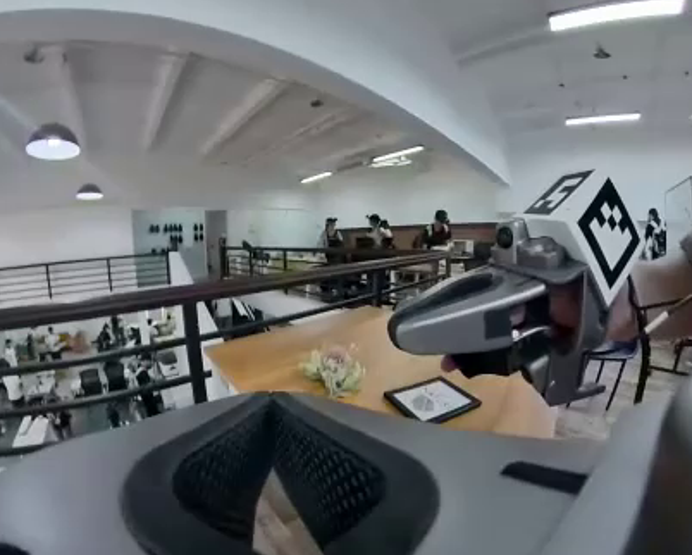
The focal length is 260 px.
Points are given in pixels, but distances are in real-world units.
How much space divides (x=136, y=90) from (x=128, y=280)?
403.7 centimetres

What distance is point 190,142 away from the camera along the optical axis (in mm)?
4407

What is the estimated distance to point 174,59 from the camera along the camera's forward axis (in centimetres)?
208.6

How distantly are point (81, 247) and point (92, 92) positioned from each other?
330.5cm

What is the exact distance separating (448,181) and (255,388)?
18.406 ft

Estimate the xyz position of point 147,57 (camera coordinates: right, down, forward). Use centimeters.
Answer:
(-220.9, -273.6, 190.6)

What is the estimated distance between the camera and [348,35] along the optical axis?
1350 millimetres

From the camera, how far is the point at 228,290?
101.8cm

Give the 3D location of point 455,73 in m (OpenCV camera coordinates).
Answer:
(1.455, -2.374, 2.663)

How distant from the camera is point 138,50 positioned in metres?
1.734

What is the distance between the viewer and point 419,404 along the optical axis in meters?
0.629

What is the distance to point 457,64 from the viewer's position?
272.5 centimetres

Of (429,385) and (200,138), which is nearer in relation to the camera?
(429,385)

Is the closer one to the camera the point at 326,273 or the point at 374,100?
the point at 326,273

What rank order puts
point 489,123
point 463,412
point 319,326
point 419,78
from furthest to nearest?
point 489,123 > point 419,78 > point 319,326 > point 463,412

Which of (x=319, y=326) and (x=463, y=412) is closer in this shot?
(x=463, y=412)

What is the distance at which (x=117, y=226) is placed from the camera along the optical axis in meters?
4.111

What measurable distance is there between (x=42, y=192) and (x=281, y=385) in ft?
19.909

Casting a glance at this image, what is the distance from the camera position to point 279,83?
10.035ft

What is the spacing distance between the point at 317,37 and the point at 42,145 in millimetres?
2333

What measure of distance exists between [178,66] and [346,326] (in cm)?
373.1

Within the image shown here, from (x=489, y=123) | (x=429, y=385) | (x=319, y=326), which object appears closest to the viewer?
(x=429, y=385)

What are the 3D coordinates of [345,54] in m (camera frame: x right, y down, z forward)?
(0.078, -1.372, 1.331)
